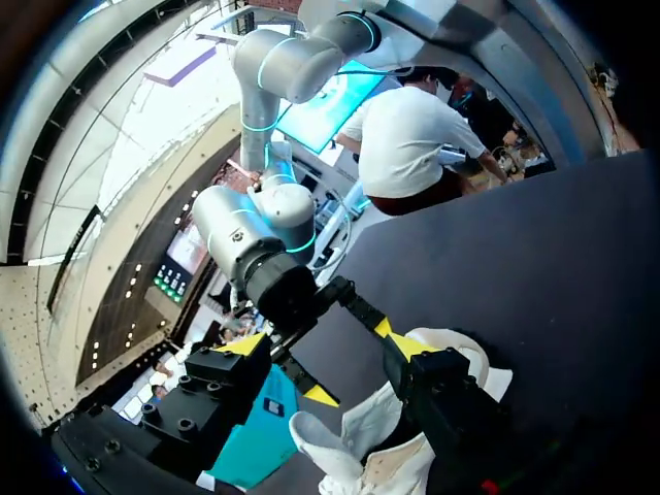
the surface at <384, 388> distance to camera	0.182 m
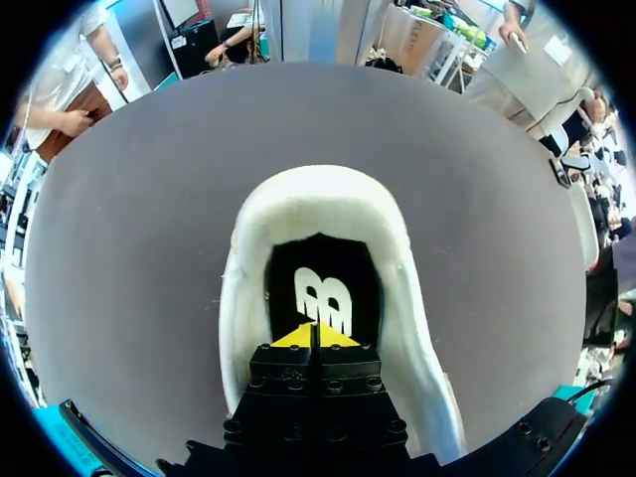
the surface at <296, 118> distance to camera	0.204 m
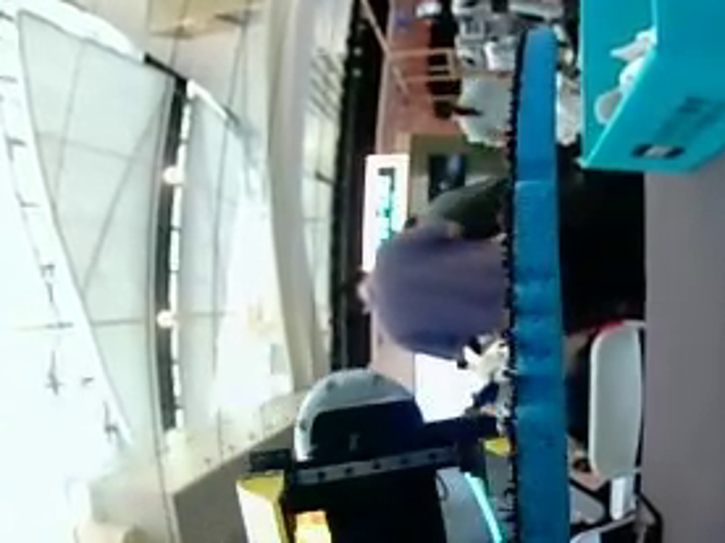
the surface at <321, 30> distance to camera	7.398 m
